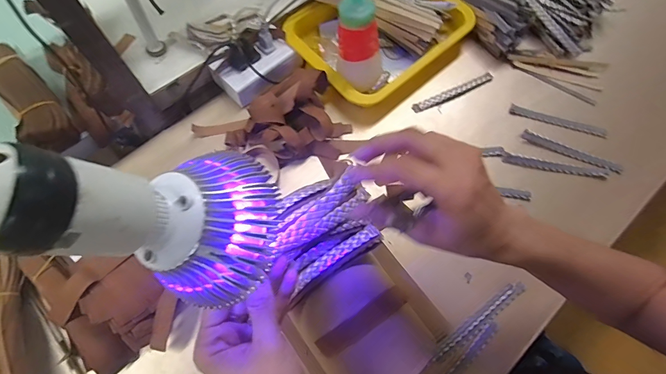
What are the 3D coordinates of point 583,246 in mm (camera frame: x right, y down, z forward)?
(224, 53, 329)

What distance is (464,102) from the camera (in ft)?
1.78

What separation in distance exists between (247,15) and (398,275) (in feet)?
1.38

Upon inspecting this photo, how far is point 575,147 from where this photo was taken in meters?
0.51

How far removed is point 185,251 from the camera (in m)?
0.18

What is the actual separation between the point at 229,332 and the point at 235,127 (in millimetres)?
322

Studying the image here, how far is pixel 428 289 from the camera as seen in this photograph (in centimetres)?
43.9

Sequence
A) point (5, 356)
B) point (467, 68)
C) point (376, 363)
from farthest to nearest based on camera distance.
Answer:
1. point (467, 68)
2. point (5, 356)
3. point (376, 363)

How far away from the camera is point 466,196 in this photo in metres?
0.24

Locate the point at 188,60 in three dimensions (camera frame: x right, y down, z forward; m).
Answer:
(-0.205, -0.181, 0.523)

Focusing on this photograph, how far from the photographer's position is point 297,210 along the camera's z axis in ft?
1.18

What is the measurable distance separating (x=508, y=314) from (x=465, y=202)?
0.28 meters

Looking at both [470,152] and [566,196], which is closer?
[470,152]

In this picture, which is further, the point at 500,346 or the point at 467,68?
the point at 467,68

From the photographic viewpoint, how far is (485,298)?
1.442 ft

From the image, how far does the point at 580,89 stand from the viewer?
55.7 centimetres

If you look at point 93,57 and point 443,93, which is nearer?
point 93,57

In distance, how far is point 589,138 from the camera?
52.1cm

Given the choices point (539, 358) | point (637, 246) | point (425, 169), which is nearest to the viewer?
point (425, 169)

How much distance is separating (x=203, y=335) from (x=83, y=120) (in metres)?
0.38

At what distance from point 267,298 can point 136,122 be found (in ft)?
1.23

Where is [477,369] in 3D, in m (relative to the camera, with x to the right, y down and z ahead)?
(0.165, 0.210, 0.421)

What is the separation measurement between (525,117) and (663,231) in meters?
1.13
